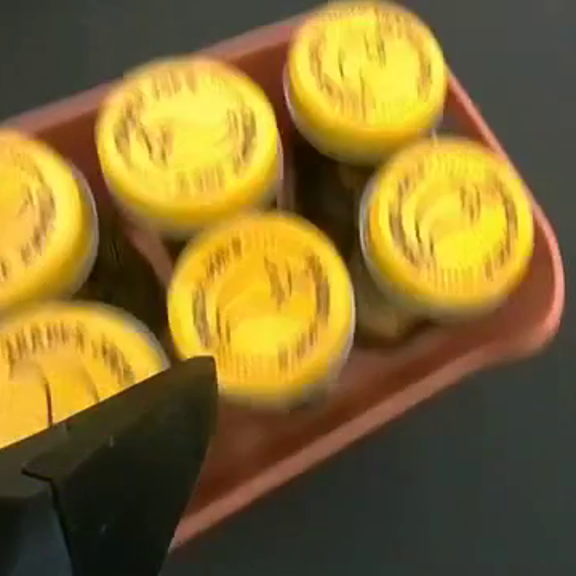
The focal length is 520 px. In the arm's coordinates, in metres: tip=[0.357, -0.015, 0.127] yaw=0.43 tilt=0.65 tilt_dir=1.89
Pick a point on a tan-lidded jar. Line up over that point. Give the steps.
Tan-lidded jar: at (184, 130)
Where the gripper would land: (365, 405)
Offset right in the image ≈ -0.056 m
Offset up in the image ≈ 0.068 m
Image right, in the arm's axes = (cos(yaw), sin(yaw)) = (cos(0.43), sin(0.43)) = (0.909, 0.417)
Image up, in the arm's axes = (-sin(yaw), cos(yaw)) = (-0.417, 0.909)
Move = offset right × image right + offset up × image up = -0.056 × (0.909, 0.417) + 0.068 × (-0.417, 0.909) = (-0.079, 0.038) m
Goal = tip + move = (0.357, -0.015) + (-0.079, 0.038) = (0.278, 0.023) m
Distance to move = √((-0.079)² + 0.038²) = 0.088 m
Lined up to begin with (within 0.02 m)? 0.088 ≥ 0.02, so no
